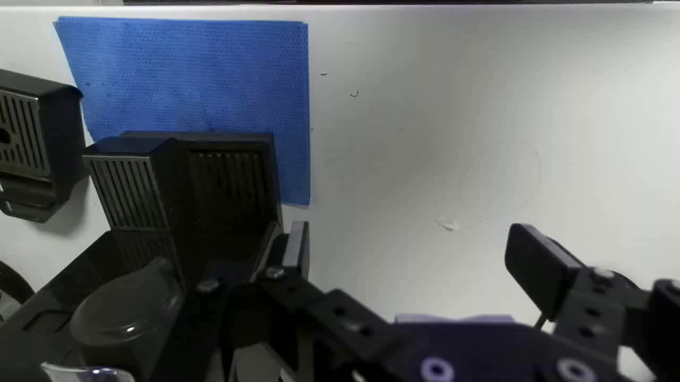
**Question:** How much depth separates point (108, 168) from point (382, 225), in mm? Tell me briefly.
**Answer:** Around 88 mm, I think.

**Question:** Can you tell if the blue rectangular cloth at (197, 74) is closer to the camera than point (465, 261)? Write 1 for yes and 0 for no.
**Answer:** 1

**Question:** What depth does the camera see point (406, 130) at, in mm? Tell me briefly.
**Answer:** Depth: 383 mm.

